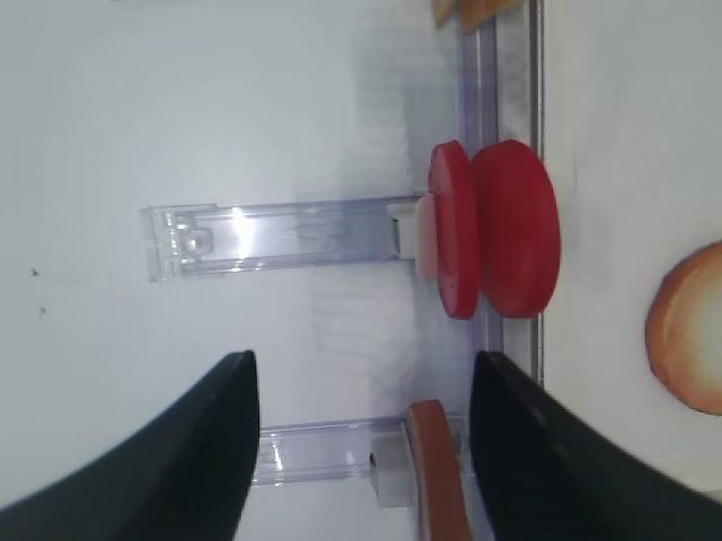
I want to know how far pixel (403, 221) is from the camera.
25.3 cm.
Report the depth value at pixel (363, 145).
28.7 cm.
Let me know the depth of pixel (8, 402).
30.5 cm.
